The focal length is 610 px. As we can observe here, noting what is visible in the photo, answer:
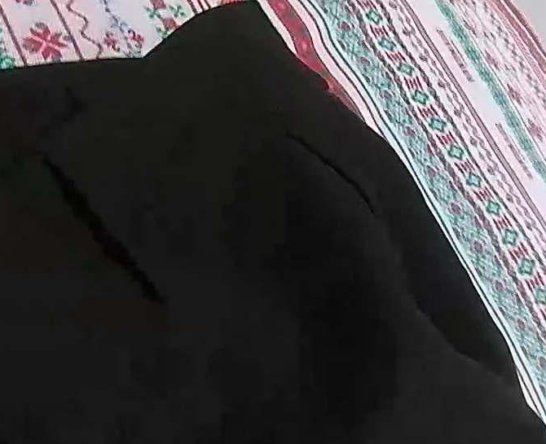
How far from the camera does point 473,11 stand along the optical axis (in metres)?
0.393

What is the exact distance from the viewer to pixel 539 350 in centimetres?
25.4

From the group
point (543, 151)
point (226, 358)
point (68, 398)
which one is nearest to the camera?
point (68, 398)

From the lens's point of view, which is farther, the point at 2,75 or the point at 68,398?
the point at 2,75

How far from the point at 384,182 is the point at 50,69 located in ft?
0.370

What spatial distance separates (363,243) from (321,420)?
52 mm

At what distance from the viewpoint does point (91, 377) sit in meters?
0.131

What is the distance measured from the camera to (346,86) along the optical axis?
26.1 cm

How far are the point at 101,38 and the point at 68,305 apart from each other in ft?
0.339

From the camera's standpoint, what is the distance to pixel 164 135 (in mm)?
166

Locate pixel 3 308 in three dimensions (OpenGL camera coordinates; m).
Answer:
(-0.059, -0.017, -0.125)

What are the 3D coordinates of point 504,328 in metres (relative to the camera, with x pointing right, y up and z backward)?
(0.099, -0.043, -0.247)

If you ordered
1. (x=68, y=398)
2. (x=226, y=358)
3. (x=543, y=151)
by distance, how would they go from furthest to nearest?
1. (x=543, y=151)
2. (x=226, y=358)
3. (x=68, y=398)

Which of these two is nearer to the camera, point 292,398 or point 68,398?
point 68,398

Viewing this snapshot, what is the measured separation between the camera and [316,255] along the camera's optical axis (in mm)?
172

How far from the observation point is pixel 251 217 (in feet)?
0.559

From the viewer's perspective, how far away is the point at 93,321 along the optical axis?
0.137m

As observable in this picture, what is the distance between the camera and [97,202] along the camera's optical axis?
151 mm

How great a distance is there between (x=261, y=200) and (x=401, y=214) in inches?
2.17

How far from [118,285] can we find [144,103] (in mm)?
53

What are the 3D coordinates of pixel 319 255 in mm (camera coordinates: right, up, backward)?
(13, -9, -172)

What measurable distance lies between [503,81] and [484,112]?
49mm
